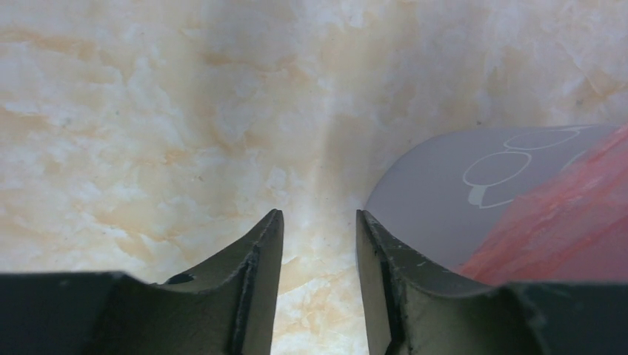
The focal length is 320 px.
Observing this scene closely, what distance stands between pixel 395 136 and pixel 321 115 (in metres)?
0.062

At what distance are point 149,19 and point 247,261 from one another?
19.2 centimetres

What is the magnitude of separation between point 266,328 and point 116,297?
79mm

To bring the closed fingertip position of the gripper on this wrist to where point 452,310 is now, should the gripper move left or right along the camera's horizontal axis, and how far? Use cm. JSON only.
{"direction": "right", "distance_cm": 1.9}

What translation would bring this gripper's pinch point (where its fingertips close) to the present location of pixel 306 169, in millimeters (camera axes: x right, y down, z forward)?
(-9, -25, 93)

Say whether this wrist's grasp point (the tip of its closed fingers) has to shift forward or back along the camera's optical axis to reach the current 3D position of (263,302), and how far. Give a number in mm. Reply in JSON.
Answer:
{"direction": "back", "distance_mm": 53}

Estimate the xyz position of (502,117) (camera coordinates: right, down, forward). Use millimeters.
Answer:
(154, -51, 268)

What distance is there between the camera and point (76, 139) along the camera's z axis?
20.8 centimetres

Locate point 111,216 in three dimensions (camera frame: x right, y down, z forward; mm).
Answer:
(-145, 27, 221)

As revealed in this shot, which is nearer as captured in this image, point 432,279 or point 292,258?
point 432,279

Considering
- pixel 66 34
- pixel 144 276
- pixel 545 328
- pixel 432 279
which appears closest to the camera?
pixel 545 328

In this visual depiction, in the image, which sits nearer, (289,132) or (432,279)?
(432,279)

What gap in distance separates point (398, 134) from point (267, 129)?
0.102 m

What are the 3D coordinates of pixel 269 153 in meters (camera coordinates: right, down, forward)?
(-0.037, -0.018, 0.235)

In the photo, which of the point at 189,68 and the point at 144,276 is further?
the point at 144,276

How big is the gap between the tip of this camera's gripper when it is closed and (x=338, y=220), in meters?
0.108

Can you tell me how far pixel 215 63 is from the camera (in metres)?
0.216

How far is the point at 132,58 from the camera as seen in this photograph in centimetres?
20.5

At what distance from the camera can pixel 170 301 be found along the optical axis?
0.141 feet

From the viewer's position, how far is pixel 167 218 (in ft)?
0.751

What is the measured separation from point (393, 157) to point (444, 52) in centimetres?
9.0

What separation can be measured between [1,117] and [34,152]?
2.6 cm

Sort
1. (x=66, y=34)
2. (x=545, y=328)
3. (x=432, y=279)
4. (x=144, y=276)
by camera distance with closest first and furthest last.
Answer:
(x=545, y=328), (x=432, y=279), (x=66, y=34), (x=144, y=276)

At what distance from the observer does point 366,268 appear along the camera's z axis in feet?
0.375

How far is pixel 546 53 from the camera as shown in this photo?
0.264 metres

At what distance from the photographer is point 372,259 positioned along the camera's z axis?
0.328 feet

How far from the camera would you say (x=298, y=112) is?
0.765 ft
